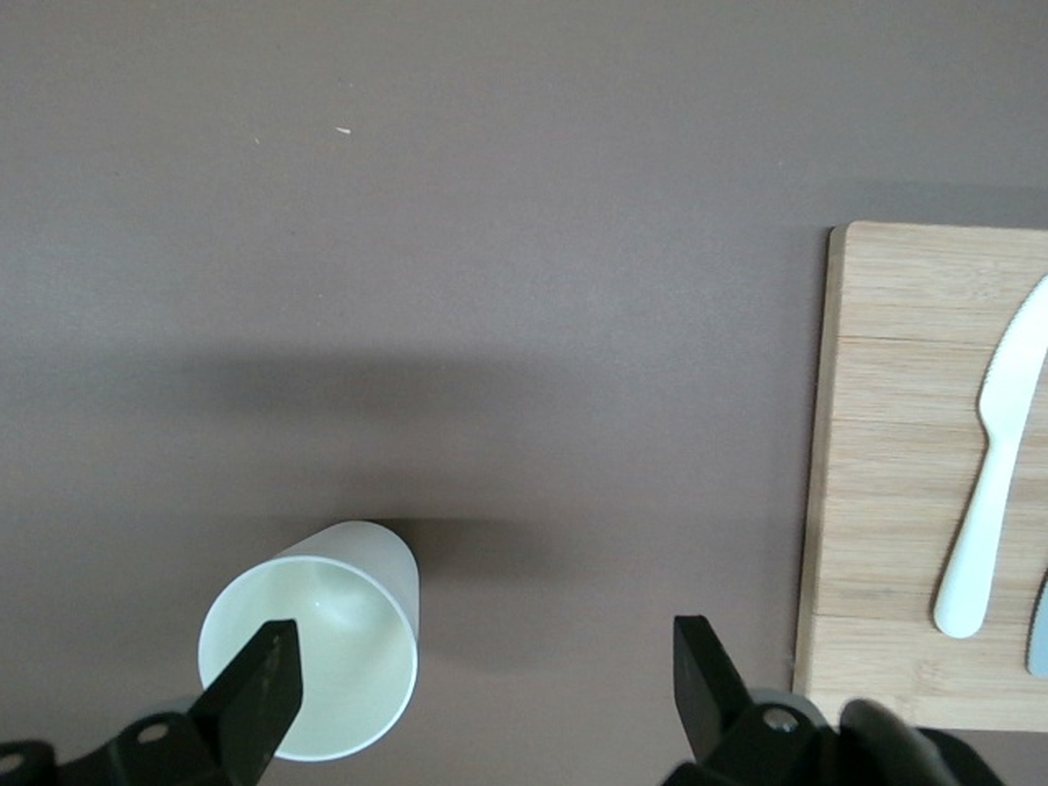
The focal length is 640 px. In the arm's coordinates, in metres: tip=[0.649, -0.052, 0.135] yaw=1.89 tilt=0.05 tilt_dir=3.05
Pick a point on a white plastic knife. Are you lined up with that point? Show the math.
White plastic knife: at (993, 477)
Going straight down, the gripper lands at: (496, 502)
Offset right in the image ~ 0.229 m
Offset up in the image ~ 0.011 m
Image right, in the arm's axes = (cos(yaw), sin(yaw)) = (cos(1.89), sin(1.89)) = (-0.314, 0.949)
Image up, in the arm's axes = (-sin(yaw), cos(yaw)) = (-0.949, -0.314)
Move = offset right * image right + offset up * image up = 0.229 * (-0.314, 0.949) + 0.011 * (-0.949, -0.314) = (-0.082, 0.214) m
Target = tip + move = (0.649, -0.052) + (-0.082, 0.214) = (0.567, 0.162) m
Length of the move = sqrt((-0.082)**2 + 0.214**2) = 0.229 m
Lined up (within 0.02 m)? 0.229 >= 0.02, so no
